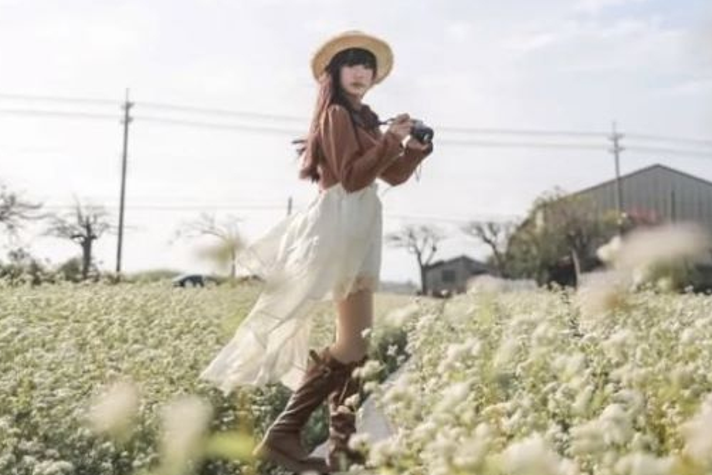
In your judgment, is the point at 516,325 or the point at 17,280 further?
the point at 17,280

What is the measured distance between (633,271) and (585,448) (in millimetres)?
1244

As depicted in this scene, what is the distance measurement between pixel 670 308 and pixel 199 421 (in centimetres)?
335

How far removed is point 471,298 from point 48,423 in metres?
3.46

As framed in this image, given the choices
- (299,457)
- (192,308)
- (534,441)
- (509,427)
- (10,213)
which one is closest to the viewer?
(534,441)

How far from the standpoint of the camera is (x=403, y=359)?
10.9m

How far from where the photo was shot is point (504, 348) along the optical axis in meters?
3.19

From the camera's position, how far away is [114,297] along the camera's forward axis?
426 inches

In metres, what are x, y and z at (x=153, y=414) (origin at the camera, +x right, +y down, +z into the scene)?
(-0.94, 0.83, 4.73)

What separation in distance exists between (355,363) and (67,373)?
1.43m

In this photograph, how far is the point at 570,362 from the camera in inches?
116

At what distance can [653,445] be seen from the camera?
318cm

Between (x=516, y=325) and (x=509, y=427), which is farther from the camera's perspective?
(x=516, y=325)

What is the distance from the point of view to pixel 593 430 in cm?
233

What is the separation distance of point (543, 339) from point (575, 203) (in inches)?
1934

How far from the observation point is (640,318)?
5428 millimetres

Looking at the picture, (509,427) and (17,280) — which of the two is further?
(17,280)

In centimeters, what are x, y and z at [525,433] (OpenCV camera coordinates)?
(54, 62, 321)

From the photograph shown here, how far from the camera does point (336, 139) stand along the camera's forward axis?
15.6ft

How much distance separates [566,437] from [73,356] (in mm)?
3082

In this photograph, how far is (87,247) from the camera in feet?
159

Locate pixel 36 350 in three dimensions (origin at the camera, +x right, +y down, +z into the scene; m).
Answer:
(-1.76, 0.62, 5.57)

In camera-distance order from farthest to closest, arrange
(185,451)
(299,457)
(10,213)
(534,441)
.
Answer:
1. (10,213)
2. (299,457)
3. (185,451)
4. (534,441)
